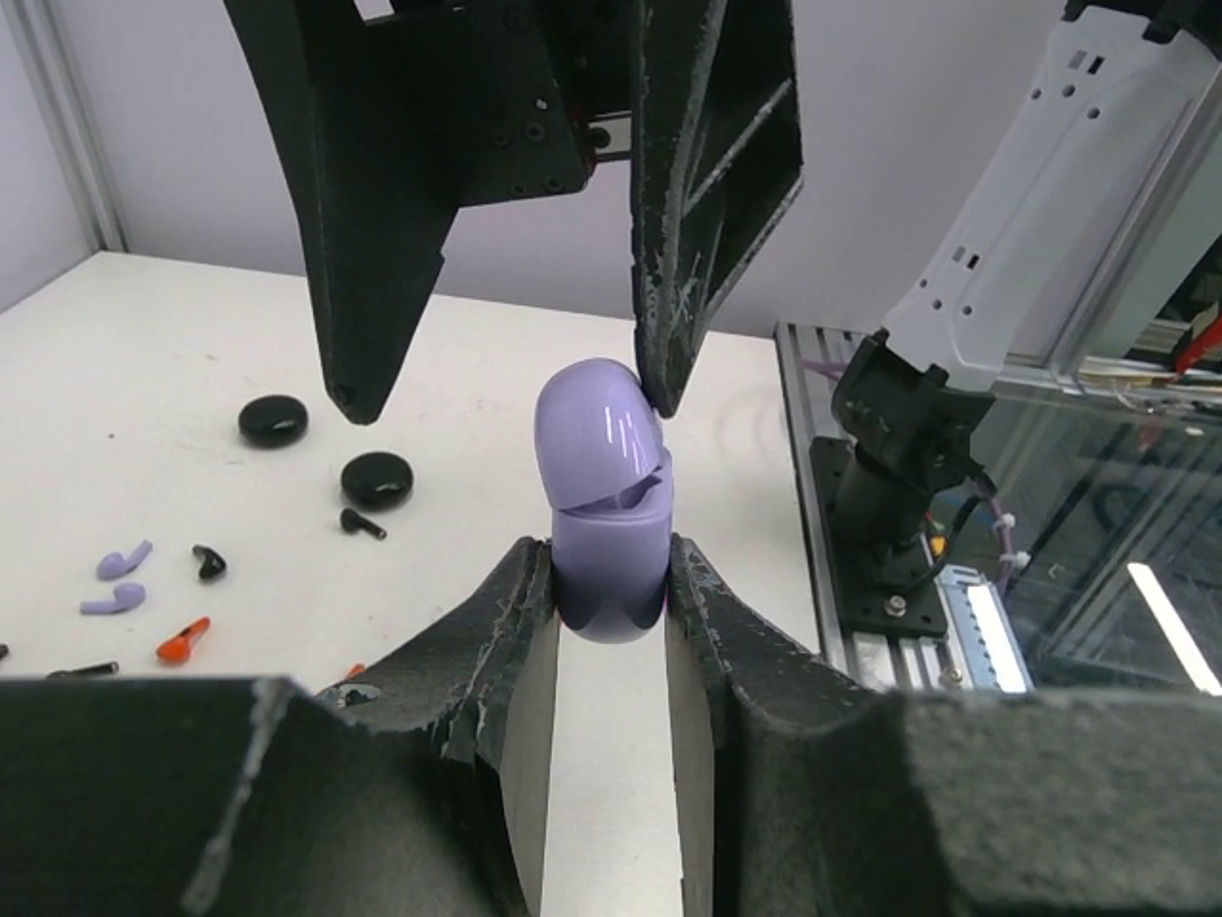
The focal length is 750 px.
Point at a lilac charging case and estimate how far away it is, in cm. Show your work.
Position in the image: (604, 459)
Endpoints: (590, 359), (628, 638)
Span in the image = √((628 - 590)² + (638 - 359)²) = 282 px
Actual span ≈ 4.8 cm
Distance from the camera = focal length · actual span / span in the image = 750 · 4.8 / 282 = 12.8 cm
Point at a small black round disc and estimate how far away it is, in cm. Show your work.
Position in the image: (375, 482)
Endpoints: (340, 482), (413, 482)
Span in the image = 413 - 340 = 73 px
Actual span ≈ 4.8 cm
Distance from the camera = focal length · actual span / span in the image = 750 · 4.8 / 73 = 49.3 cm
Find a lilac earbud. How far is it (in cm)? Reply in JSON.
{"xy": [128, 593], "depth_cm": 43.4}
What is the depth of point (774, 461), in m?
0.607
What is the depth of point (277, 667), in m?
0.413
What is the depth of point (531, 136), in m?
0.187
